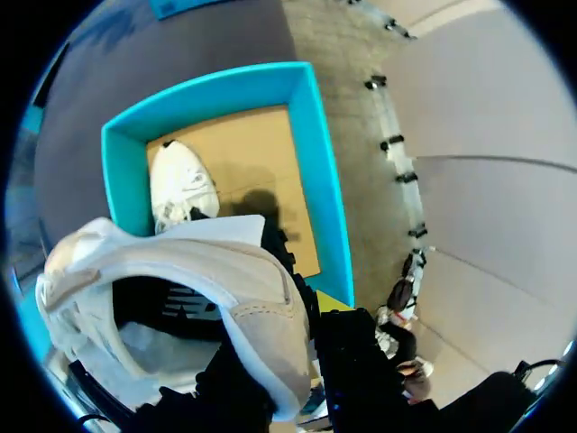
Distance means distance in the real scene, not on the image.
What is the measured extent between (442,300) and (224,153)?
195.2 cm

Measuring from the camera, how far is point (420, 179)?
123.6 centimetres

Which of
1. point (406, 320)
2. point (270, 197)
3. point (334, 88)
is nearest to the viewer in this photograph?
point (270, 197)

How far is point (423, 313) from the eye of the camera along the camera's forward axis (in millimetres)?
1522

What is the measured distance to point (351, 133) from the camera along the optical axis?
45.80 inches

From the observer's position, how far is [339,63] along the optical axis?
1027mm

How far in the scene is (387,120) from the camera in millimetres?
1213

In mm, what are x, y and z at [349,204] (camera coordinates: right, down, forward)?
(329, -120, 1264)

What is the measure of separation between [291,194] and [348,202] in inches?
38.29

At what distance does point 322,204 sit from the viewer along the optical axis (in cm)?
28.5

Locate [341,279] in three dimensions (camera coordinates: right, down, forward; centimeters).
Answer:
(6.4, 9.1, 28.8)

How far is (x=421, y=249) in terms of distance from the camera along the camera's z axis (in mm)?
1518

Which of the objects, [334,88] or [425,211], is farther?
[425,211]

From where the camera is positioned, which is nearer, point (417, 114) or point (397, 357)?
point (417, 114)

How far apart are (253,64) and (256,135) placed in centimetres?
16.9

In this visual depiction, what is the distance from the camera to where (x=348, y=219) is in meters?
1.286

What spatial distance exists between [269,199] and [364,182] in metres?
1.076

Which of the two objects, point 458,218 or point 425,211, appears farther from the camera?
point 425,211

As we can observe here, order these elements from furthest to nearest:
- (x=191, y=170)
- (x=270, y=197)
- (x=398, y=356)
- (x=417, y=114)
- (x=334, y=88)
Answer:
1. (x=398, y=356)
2. (x=334, y=88)
3. (x=417, y=114)
4. (x=270, y=197)
5. (x=191, y=170)

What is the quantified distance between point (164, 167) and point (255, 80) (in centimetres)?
18.0

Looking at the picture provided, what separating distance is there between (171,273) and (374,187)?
1.385 m

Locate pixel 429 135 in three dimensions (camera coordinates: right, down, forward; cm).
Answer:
(81.5, -54.7, 91.2)

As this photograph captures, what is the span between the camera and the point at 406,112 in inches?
40.14
